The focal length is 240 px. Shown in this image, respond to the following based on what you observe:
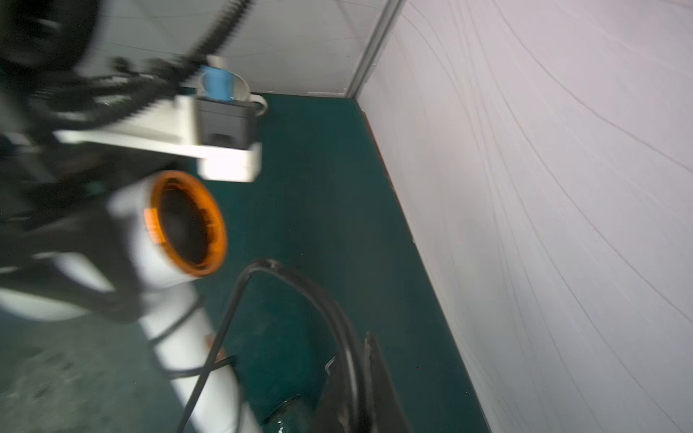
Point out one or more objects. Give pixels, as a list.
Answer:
- cord (299,285)

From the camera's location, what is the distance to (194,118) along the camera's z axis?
14.0 cm

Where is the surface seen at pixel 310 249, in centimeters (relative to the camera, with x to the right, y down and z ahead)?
(-9.5, 7.7, 52.1)

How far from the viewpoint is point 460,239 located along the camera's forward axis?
1.804 feet

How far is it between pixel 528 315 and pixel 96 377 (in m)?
0.67

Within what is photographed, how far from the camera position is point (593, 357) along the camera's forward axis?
37.5cm

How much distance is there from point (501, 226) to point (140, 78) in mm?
536

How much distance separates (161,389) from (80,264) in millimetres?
322

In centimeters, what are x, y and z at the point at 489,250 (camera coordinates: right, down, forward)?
(27.6, 7.7, 49.9)

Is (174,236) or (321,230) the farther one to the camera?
(321,230)

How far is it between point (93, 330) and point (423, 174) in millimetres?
652

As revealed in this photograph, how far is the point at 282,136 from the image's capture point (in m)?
0.61

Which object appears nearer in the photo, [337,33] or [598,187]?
[598,187]

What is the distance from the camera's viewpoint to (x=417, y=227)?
0.66 metres

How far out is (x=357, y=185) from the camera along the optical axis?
2.132 feet

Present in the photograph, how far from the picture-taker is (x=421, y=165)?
617mm

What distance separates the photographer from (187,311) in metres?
0.18

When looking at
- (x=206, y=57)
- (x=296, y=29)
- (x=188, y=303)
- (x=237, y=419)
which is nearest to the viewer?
(x=206, y=57)
